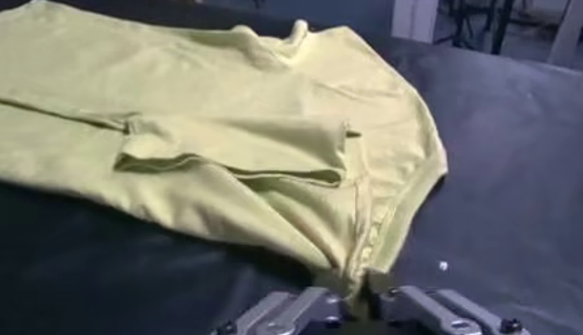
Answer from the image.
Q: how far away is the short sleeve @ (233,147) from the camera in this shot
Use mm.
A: The distance from the camera to the short sleeve @ (233,147) is 339 mm.
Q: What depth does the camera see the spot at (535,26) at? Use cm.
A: Seen from the camera, the spot at (535,26) lies at a depth of 304.7 cm.
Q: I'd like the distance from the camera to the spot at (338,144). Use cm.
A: From where the picture was taken, the spot at (338,144) is about 32.6 cm away.
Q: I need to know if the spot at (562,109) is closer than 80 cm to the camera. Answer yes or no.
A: yes
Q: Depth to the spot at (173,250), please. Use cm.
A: In this image, the depth of the spot at (173,250) is roughly 27.4 cm.
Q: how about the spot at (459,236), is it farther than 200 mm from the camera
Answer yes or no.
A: yes
